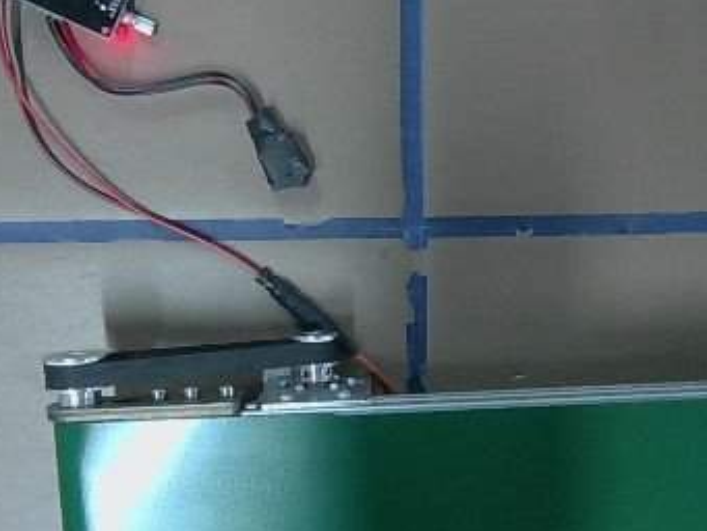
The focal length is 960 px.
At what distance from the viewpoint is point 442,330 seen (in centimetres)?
46.7

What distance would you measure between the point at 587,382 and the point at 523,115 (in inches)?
5.26

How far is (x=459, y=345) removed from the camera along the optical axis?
468mm

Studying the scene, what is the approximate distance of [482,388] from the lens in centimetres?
47.0

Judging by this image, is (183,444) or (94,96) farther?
(94,96)

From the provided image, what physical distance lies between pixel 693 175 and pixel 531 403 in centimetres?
14.9

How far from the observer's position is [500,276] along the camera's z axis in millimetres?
466

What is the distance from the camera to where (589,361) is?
47.0cm

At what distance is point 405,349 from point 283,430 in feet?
0.311

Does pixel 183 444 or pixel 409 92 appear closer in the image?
pixel 183 444

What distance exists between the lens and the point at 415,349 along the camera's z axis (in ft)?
1.534

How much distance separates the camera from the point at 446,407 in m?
0.397

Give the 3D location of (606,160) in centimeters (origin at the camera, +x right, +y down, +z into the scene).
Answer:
(12.0, -4.9, 46.3)

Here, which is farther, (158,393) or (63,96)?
(63,96)

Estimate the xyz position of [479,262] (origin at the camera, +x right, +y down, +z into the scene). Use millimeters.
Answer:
(61, -1, 465)

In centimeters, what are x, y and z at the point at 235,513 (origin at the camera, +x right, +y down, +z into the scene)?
(-5.0, 10.4, 39.8)

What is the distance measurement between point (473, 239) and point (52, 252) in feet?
0.660

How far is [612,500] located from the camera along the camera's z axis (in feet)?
1.312

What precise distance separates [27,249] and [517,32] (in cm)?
25.2

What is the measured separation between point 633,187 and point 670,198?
1.9 cm

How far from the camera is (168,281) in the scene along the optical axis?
46.3 centimetres
